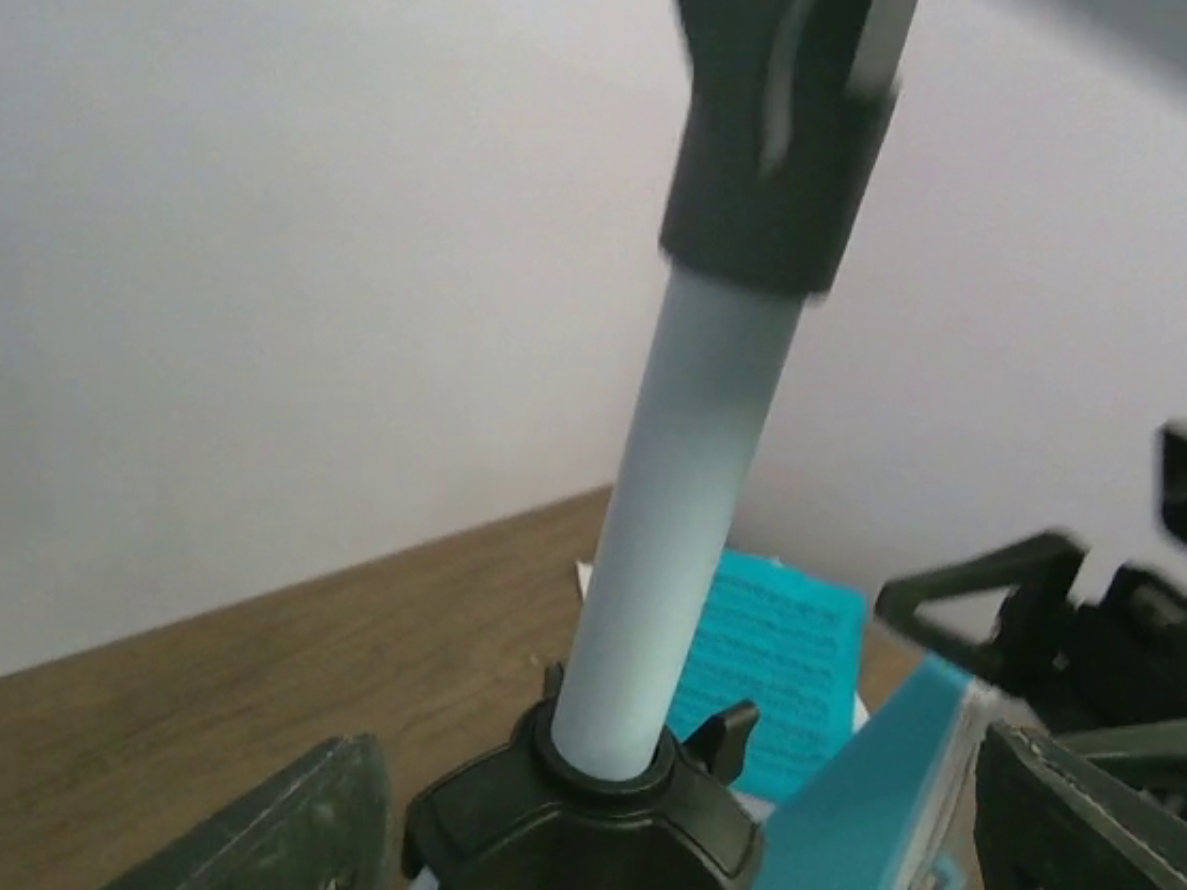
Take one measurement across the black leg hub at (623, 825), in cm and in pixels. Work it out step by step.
True size ≈ 6.2 cm
Opposite edges: (408, 816), (760, 831)
Size in pixels = √((760 − 408)² + (831 − 816)²) = 352 px
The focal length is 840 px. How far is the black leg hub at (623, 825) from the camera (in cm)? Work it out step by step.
Distance from the camera = focal length × true size / size in pixels = 840 × 6.2 / 352 = 14.8 cm
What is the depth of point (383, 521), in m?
0.682
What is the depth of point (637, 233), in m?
0.761
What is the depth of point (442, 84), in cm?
53.9
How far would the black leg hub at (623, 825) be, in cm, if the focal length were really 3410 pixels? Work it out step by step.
Distance from the camera = focal length × true size / size in pixels = 3410 × 6.2 / 352 = 60.1 cm
